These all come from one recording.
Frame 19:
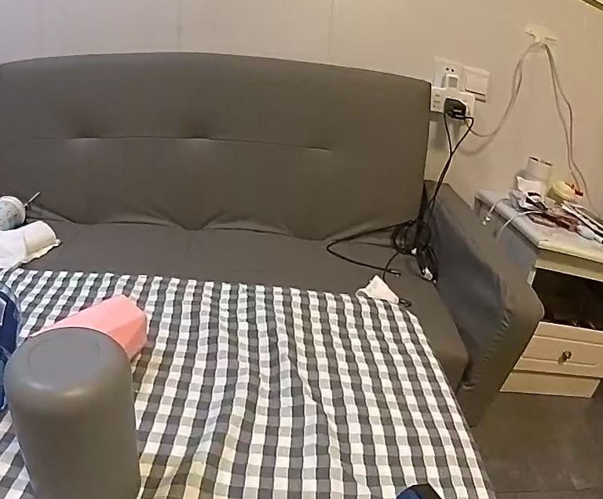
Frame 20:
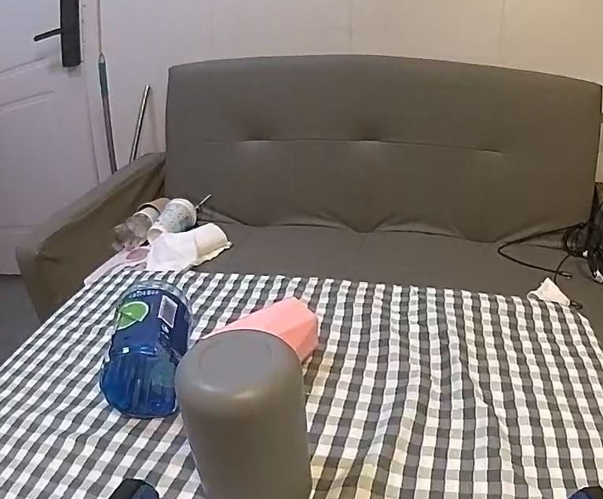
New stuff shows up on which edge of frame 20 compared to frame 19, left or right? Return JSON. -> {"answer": "left"}
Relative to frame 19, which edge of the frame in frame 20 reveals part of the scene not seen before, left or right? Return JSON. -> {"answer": "left"}
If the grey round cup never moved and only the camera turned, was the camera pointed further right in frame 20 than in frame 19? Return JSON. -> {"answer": "no"}
